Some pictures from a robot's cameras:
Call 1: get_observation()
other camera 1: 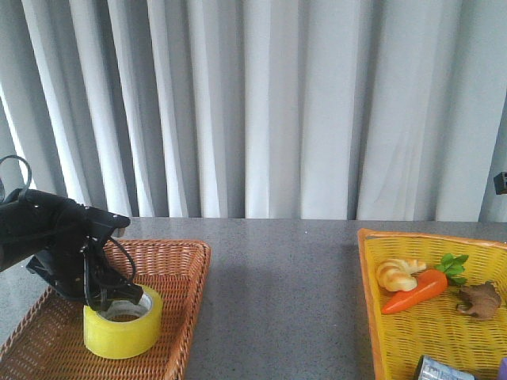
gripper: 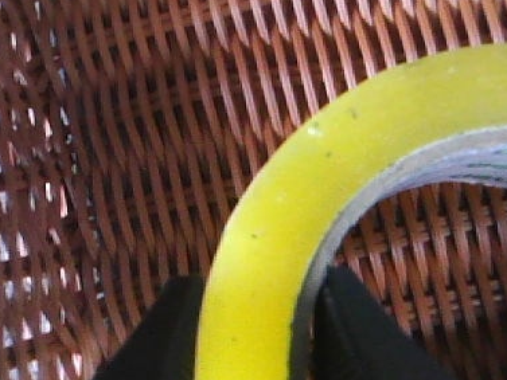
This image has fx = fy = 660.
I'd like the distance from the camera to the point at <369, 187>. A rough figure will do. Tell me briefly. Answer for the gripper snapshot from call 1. That's 102 mm.
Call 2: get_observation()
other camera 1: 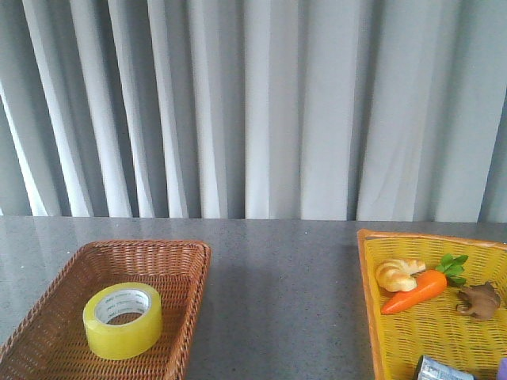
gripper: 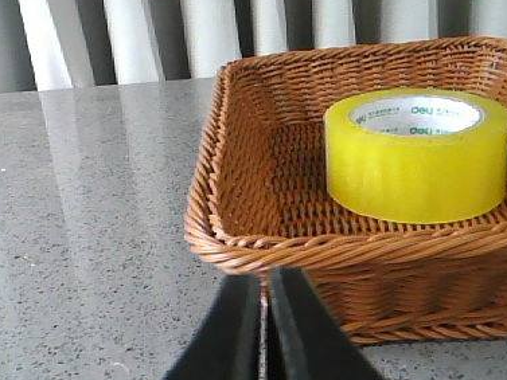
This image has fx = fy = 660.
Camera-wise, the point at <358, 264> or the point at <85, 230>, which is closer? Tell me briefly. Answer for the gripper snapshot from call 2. The point at <358, 264> is nearer the lens.
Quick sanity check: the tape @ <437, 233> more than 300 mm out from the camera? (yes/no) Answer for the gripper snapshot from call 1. No
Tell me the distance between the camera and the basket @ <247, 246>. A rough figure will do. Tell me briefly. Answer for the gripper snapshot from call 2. About 271 mm from the camera.
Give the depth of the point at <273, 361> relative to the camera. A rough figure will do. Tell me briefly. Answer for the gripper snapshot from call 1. Its depth is about 98 mm.
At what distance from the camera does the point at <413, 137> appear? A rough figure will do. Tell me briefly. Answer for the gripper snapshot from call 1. 102 mm from the camera.
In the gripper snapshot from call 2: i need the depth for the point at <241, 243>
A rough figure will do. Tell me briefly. Roughly 271 mm.
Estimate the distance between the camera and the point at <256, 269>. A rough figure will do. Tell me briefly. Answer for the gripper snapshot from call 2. 262 mm or so.
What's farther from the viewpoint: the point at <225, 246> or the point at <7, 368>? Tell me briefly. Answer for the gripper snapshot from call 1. That's the point at <7, 368>.
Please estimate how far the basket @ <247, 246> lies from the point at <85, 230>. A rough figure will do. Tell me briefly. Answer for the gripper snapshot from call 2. About 196 mm.
